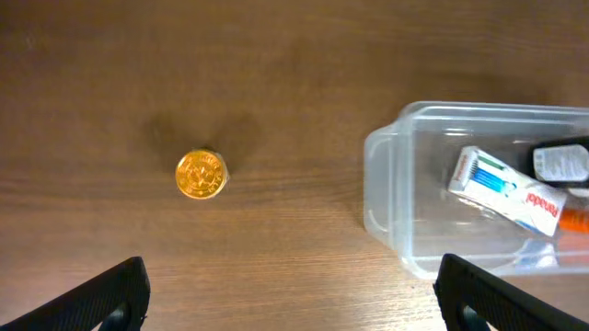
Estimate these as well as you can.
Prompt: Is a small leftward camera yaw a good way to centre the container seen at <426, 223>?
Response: no

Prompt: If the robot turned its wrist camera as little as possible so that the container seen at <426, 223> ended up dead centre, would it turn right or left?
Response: right

